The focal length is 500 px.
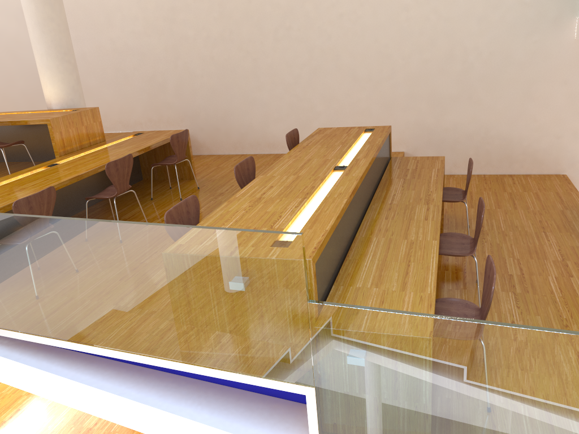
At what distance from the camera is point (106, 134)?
7592mm

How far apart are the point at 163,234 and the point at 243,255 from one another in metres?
0.42

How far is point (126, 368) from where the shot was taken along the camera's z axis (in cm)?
304

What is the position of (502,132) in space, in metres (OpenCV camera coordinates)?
(2.60, -1.03, 6.10)

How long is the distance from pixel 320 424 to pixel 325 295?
0.61m

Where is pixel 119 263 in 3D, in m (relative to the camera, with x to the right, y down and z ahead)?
(-0.86, 0.23, 2.53)

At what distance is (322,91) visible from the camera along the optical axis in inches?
259

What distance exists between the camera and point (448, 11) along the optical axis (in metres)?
5.82

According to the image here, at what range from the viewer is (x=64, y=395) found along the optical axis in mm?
3011

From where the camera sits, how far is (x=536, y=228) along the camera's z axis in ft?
15.2

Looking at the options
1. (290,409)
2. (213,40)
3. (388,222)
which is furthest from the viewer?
(213,40)

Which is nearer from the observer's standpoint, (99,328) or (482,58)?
(99,328)

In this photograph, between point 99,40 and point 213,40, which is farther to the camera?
point 99,40

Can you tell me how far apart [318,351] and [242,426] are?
0.72 m

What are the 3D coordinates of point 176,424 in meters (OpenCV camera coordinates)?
(-0.61, 1.12, 2.71)

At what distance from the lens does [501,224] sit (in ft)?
15.6

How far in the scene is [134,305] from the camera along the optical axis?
102 inches

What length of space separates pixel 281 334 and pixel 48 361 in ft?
5.49

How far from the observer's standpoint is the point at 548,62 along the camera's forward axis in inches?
224

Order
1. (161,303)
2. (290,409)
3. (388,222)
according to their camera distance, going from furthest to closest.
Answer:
1. (388,222)
2. (290,409)
3. (161,303)

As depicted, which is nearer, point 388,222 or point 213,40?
point 388,222

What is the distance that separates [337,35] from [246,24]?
1216mm

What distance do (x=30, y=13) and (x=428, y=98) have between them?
4654mm
